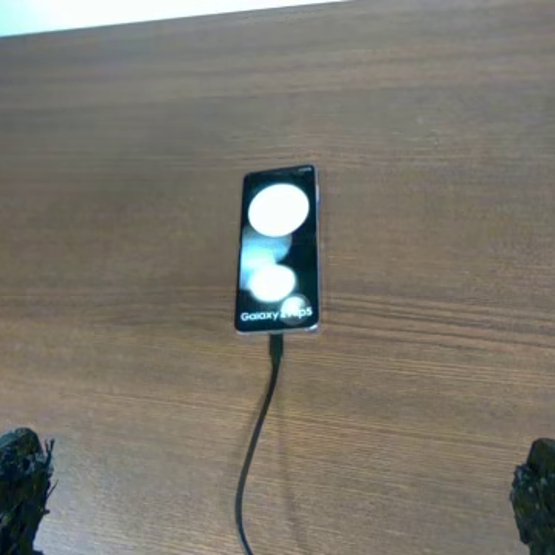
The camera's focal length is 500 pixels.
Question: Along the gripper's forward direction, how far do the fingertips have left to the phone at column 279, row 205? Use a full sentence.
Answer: The along-axis distance from the fingertips to the phone at column 279, row 205 works out to 37.7 cm.

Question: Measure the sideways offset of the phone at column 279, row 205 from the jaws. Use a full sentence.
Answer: The side offset from the fingertips to the phone at column 279, row 205 works out to 0.9 cm to the left.

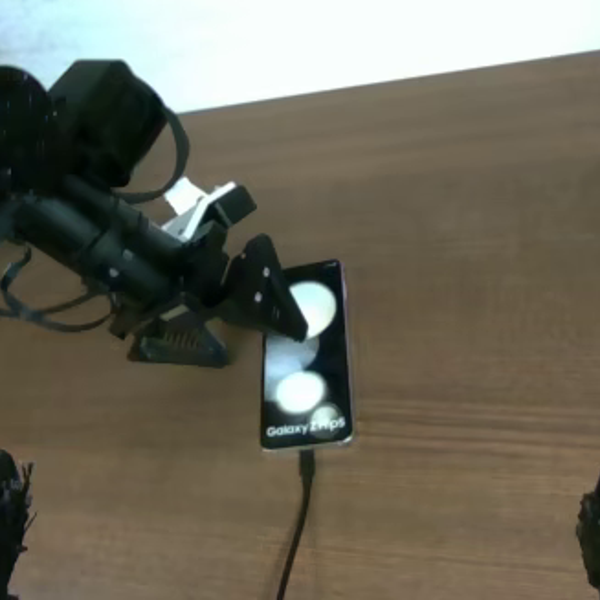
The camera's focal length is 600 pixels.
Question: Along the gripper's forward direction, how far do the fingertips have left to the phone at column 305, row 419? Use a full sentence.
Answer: The along-axis distance from the fingertips to the phone at column 305, row 419 works out to 28.6 cm.

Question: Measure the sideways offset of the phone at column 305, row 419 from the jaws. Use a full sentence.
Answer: The side offset from the fingertips to the phone at column 305, row 419 works out to 0.6 cm to the left.

